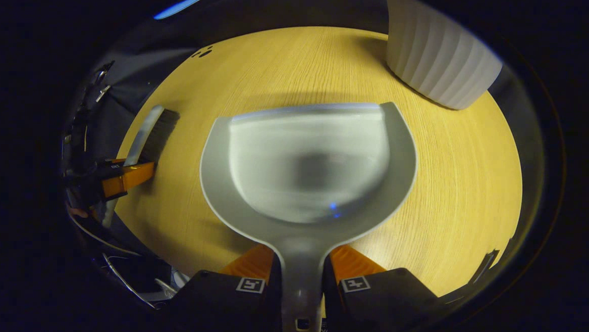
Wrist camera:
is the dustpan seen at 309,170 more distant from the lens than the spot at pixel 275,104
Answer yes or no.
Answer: No.
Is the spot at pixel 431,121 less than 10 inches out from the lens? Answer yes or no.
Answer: Yes.
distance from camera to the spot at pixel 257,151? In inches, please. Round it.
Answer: Approximately 7 inches.
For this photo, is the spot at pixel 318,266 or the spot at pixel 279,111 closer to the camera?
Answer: The spot at pixel 318,266.
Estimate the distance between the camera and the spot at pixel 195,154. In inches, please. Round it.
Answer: Approximately 8 inches.
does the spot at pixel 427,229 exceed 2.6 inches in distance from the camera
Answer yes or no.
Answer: Yes.
